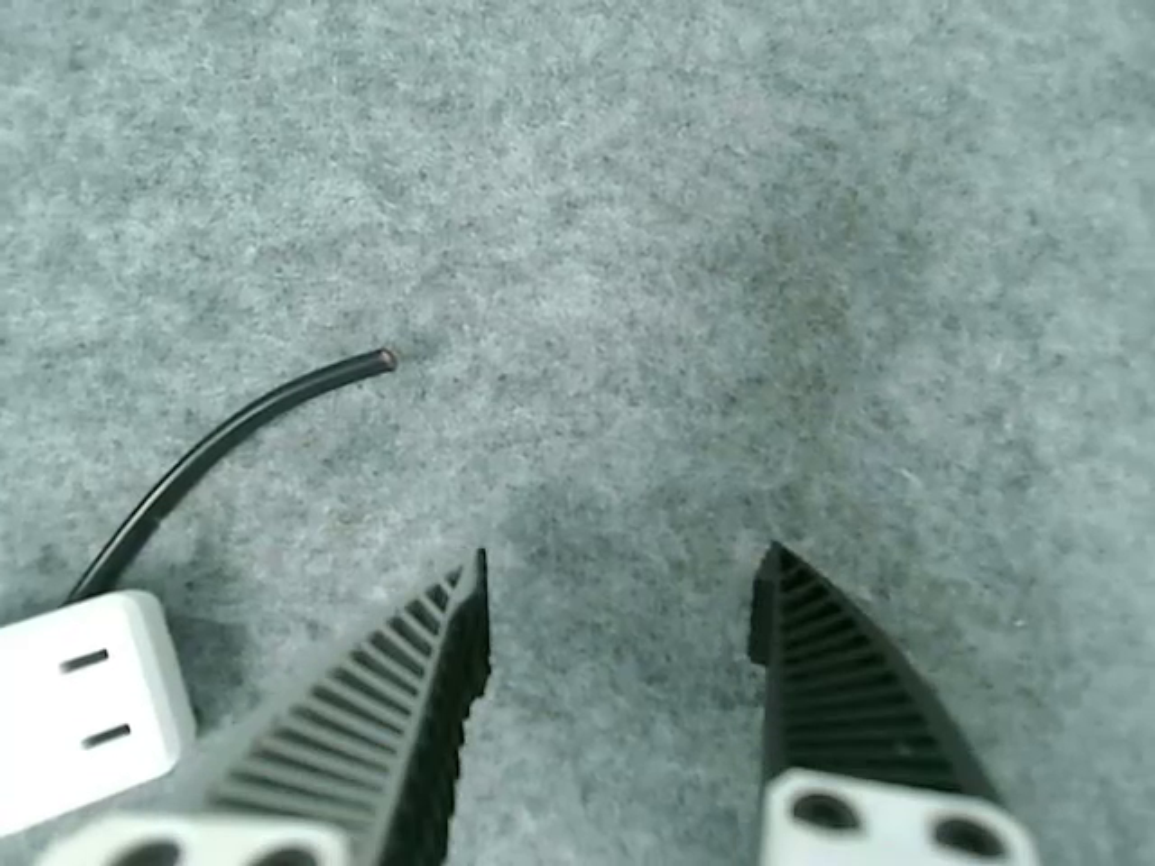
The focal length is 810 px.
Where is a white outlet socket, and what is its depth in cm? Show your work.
Pixel: (82, 713)
Opposite edges: (47, 614), (105, 798)
Span in pixels = √((105 - 47)² + (798 - 614)²) = 193 px
Physical span ≈ 2.7 cm
Distance from the camera = focal length × physical span / span in pixels = 810 × 2.7 / 193 = 11.3 cm
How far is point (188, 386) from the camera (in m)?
0.141
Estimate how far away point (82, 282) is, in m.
0.143
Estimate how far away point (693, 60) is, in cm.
15.3
